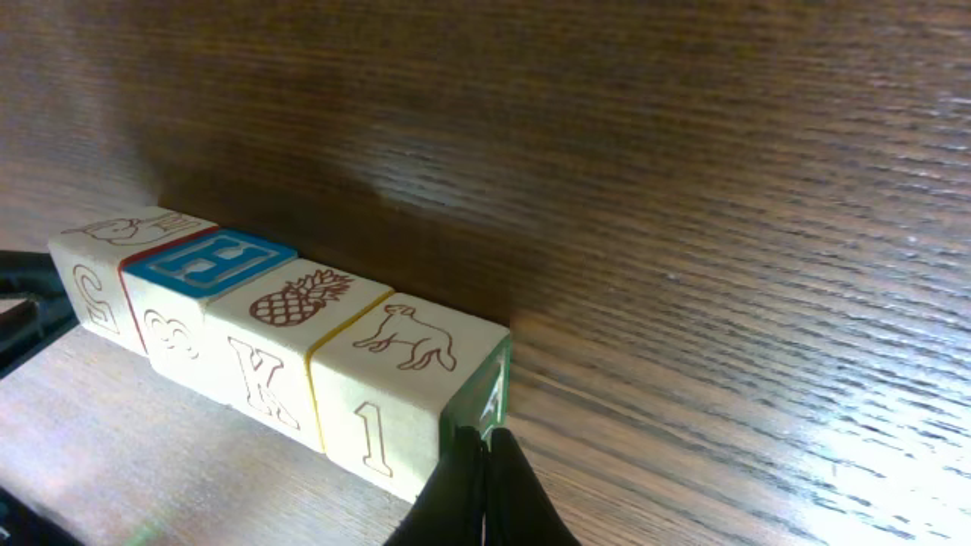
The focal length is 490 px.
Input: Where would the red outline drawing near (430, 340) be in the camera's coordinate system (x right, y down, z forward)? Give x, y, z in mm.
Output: (-11, 14, 102)
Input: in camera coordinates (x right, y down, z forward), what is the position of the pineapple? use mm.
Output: (-43, 8, 108)
